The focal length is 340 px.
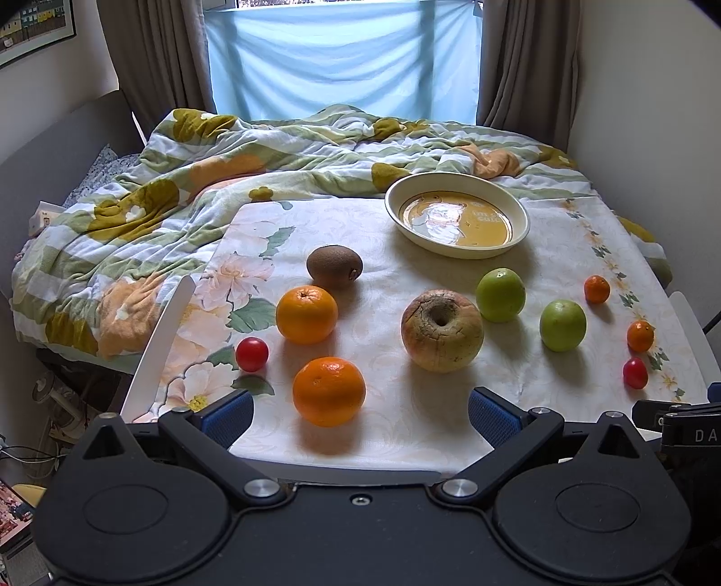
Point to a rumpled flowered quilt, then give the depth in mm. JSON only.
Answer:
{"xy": [225, 171], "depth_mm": 877}

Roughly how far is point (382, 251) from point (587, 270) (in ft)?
0.934

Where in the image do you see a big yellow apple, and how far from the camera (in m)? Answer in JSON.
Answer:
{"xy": [442, 330], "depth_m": 0.260}

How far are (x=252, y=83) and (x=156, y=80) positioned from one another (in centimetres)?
48.0

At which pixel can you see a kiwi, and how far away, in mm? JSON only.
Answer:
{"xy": [335, 266], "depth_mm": 342}

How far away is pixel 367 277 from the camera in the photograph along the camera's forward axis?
377 millimetres

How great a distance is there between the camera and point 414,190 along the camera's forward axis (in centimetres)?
47.5

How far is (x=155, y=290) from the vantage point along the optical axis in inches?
25.68

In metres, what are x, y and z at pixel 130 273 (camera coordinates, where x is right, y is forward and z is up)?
(-0.575, 0.691, 0.103)

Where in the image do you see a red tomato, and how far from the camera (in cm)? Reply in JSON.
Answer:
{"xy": [252, 354], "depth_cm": 29.1}

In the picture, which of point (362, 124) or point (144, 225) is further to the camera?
point (362, 124)

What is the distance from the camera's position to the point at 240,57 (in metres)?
1.177

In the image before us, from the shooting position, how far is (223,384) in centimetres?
29.4

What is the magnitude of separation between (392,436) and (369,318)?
125mm

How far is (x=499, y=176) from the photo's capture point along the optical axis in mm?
922

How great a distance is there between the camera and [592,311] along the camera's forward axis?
33.6 cm

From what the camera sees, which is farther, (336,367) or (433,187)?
(433,187)

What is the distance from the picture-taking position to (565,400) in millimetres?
267

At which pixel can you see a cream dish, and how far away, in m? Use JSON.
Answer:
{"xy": [455, 216], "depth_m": 0.446}

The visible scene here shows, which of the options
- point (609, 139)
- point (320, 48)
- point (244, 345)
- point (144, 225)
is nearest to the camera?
point (244, 345)

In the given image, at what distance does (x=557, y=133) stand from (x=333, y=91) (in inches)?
42.21

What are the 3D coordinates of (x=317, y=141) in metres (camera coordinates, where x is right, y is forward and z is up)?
(-0.142, 0.971, 0.558)
